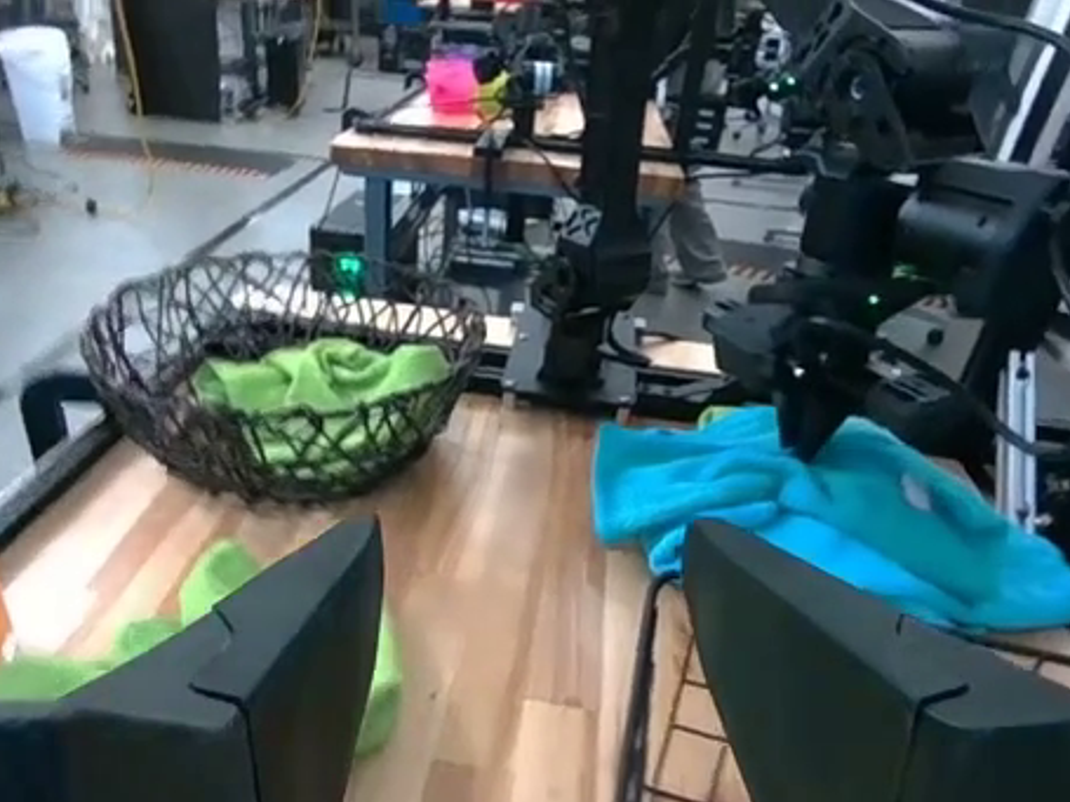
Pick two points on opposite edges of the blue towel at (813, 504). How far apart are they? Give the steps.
Physical size ≈ 32.5 cm
Edge pixels: (593, 463), (1057, 551)
Apparent size = √((1057 - 593)² + (551 - 463)²) = 472 px
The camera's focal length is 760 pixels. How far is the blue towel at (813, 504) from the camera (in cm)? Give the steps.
Depth = focal length · physical size / apparent size = 760 · 32.5 / 472 = 52.3 cm
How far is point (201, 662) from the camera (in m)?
0.064
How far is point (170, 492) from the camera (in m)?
0.592
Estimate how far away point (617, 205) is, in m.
0.638
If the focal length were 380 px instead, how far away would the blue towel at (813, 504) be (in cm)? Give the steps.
Depth = focal length · physical size / apparent size = 380 · 32.5 / 472 = 26.2 cm
